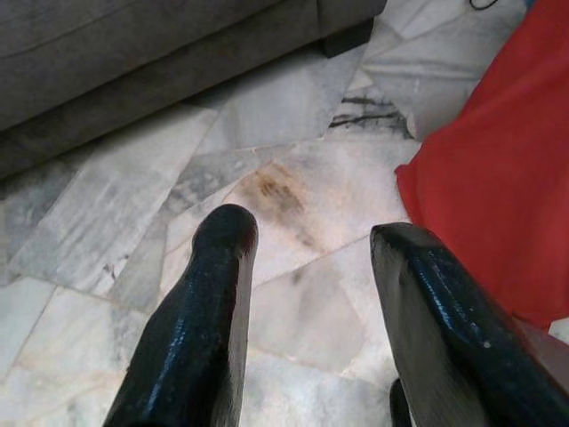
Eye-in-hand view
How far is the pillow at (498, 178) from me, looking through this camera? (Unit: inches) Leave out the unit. 19.0
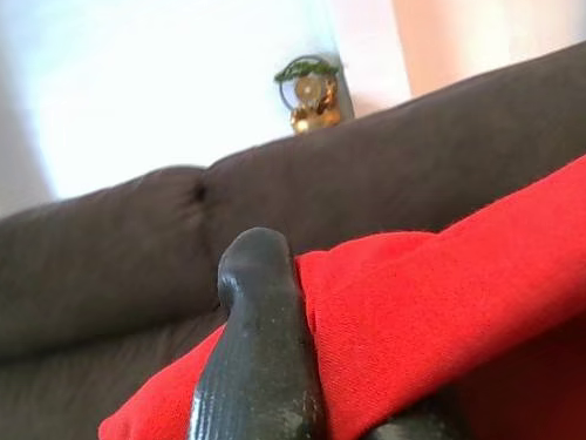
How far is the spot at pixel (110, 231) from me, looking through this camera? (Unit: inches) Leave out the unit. 25.8
